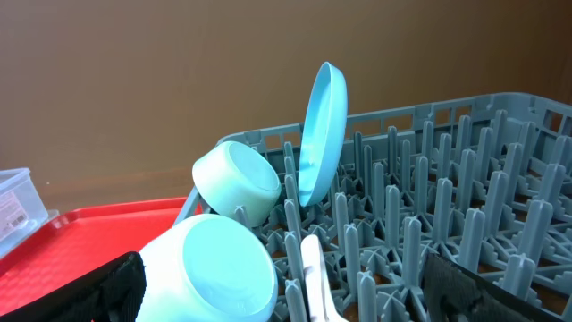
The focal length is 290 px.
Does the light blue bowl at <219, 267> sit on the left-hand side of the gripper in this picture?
yes
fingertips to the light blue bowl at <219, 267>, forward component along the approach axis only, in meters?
0.087 meters
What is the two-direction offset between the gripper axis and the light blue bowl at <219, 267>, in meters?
0.047 meters to the left; 0.088 meters down
